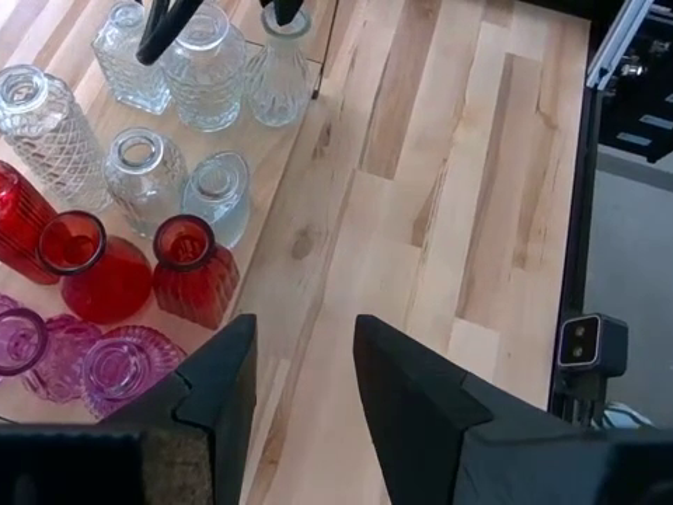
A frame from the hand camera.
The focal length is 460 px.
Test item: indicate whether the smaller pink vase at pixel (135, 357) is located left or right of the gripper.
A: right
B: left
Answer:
B
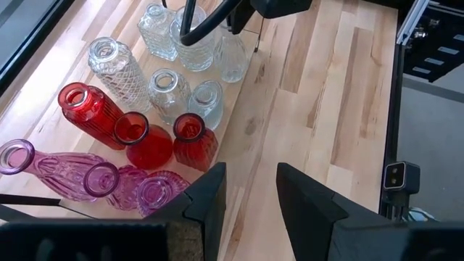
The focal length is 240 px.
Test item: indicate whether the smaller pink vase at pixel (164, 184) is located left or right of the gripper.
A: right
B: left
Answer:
B
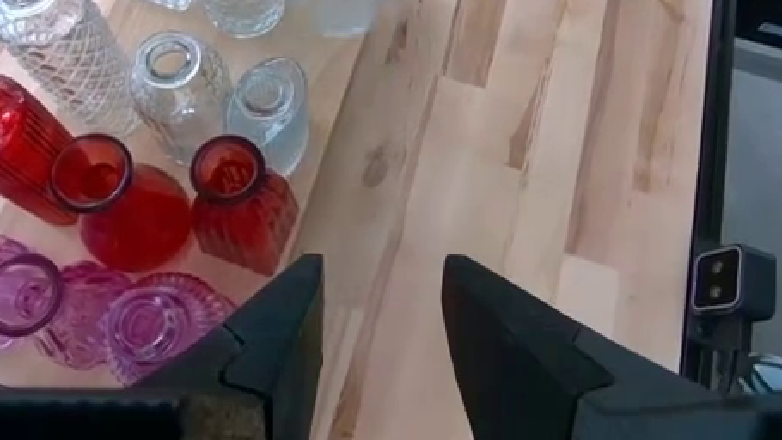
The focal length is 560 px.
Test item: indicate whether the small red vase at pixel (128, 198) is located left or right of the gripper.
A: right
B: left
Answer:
B
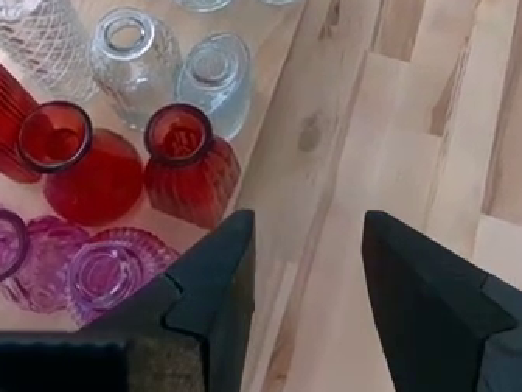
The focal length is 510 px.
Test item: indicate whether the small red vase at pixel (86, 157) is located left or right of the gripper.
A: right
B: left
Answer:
B
